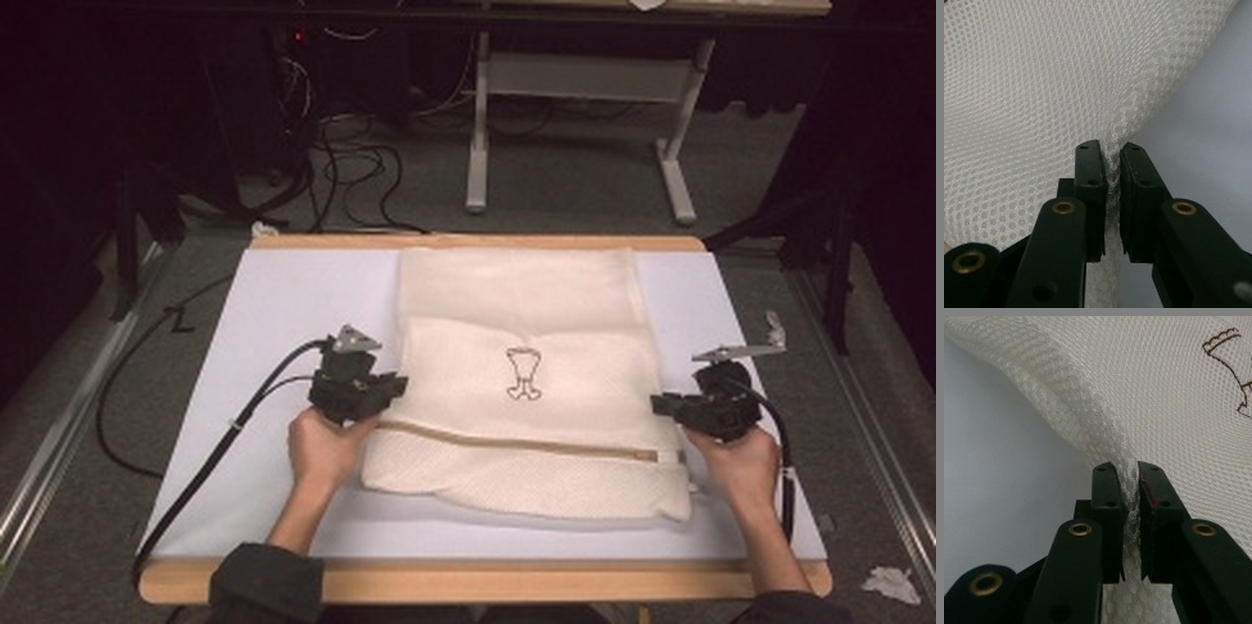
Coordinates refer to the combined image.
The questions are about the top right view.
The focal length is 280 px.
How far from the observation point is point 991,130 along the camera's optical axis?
15.7cm

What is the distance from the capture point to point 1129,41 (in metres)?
0.142

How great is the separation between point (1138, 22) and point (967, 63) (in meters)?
0.112

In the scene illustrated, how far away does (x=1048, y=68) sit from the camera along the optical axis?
0.535ft

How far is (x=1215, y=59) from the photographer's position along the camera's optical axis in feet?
0.543

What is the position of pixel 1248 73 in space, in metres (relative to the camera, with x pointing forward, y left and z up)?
(0.159, -0.084, 0.045)

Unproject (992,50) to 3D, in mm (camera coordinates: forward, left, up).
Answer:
(176, 68, 67)

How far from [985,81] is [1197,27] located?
12.6 cm

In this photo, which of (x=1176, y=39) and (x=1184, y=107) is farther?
(x=1184, y=107)

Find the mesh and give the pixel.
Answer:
(1024, 96)

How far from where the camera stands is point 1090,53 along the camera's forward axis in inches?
6.11

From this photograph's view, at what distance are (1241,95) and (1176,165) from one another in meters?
0.053

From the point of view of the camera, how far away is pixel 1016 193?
4.54 inches

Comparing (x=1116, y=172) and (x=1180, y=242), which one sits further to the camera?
(x=1116, y=172)

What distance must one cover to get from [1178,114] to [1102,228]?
0.097 metres

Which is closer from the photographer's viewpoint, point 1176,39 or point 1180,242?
point 1180,242

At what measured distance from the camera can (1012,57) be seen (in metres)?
0.172

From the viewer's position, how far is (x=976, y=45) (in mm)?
178
